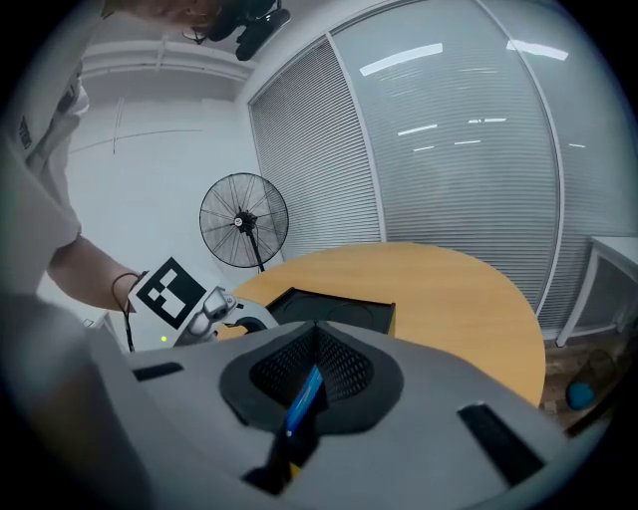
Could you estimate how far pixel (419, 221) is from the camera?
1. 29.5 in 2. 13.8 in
1
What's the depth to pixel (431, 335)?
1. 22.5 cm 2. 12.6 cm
1
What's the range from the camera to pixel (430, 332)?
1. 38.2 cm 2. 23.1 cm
2
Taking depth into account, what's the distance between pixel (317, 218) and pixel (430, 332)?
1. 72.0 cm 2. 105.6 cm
2
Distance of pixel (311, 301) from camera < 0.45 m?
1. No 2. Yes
2
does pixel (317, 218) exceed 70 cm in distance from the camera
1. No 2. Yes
2
